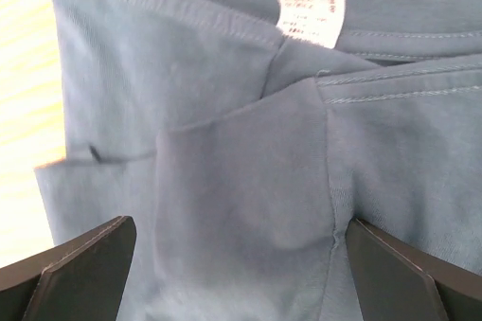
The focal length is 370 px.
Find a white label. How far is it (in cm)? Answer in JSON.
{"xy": [312, 17], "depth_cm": 13.8}
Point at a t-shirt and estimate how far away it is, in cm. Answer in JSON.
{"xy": [241, 138], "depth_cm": 15.3}
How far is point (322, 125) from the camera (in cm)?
13.9
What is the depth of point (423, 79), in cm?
12.6
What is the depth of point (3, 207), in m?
0.214
